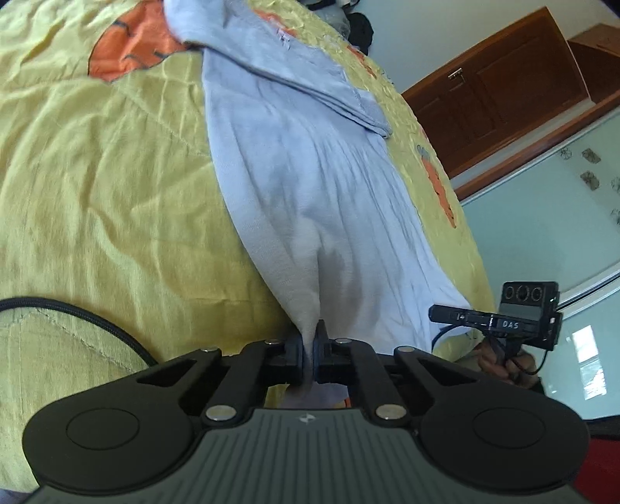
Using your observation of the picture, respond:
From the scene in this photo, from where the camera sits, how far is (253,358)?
8.7 cm

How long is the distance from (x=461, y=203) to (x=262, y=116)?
4.642ft

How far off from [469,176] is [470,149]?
0.828ft

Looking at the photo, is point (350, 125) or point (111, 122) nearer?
point (111, 122)

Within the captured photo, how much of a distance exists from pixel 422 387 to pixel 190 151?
6.46 inches

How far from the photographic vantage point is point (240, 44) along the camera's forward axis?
0.787 ft

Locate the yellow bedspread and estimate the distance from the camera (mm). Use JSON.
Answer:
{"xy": [97, 174], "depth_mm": 108}

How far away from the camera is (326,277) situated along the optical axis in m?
0.188

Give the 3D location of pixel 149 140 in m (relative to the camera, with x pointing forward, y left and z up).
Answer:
(0.136, 0.088, 0.066)

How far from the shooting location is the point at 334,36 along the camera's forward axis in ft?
2.083

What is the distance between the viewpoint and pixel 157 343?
0.340 ft

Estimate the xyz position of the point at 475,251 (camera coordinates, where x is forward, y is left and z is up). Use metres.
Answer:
(0.594, -0.393, 0.014)

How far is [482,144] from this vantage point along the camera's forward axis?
80.63 inches

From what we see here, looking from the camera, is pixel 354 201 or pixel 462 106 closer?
pixel 354 201

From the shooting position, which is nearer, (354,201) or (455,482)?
(455,482)

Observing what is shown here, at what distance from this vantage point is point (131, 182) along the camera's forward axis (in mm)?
121

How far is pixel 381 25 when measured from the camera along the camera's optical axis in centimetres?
156.5

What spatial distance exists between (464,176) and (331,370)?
270.6cm
